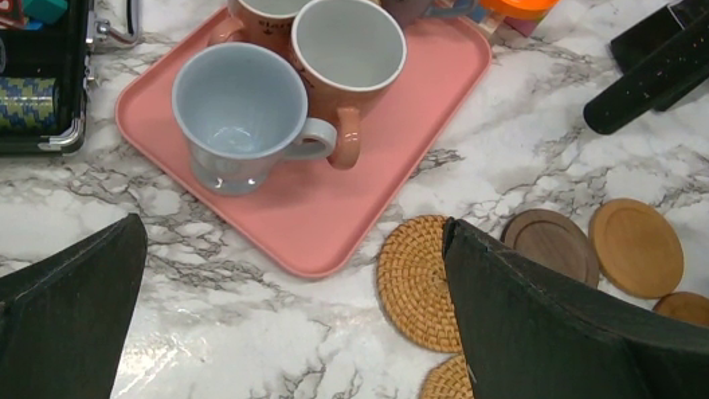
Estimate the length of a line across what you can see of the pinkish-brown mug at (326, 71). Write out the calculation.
Physical size ≈ 6.8 cm
Opposite edges: (289, 53), (379, 98)
Apparent size = √((379 − 289)² + (98 − 53)²) = 101 px
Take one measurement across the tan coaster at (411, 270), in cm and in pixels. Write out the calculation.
Physical size ≈ 9.5 cm
Opposite edges: (407, 222), (423, 346)
Apparent size = √((423 − 407)² + (346 − 222)²) = 125 px
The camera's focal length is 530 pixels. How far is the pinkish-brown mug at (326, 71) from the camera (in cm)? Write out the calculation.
Depth = focal length × physical size / apparent size = 530 × 6.8 / 101 = 35.7 cm
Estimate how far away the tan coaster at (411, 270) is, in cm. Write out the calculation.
Depth = focal length × physical size / apparent size = 530 × 9.5 / 125 = 40.3 cm
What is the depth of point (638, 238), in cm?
46.3
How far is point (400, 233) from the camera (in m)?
0.422
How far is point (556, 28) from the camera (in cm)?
55.9
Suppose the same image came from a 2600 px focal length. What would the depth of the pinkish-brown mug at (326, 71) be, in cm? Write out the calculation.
Depth = focal length × physical size / apparent size = 2600 × 6.8 / 101 = 175.0 cm
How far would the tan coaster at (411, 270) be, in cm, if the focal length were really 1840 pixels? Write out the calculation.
Depth = focal length × physical size / apparent size = 1840 × 9.5 / 125 = 139.8 cm
